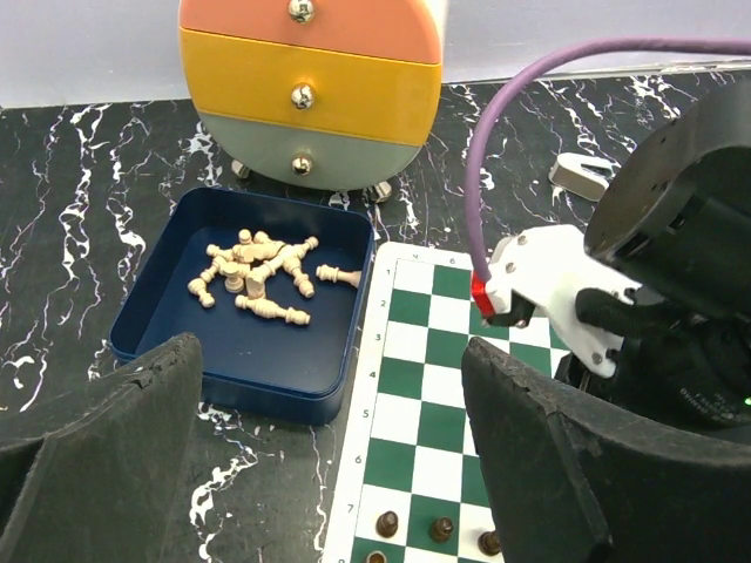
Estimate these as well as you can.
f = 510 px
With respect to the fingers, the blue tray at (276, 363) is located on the left.
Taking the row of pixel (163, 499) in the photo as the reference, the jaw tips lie above it.
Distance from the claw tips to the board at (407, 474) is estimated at 27.4 cm.
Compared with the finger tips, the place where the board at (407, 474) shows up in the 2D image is lower.
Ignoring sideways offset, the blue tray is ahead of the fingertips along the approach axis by 14.6 cm.
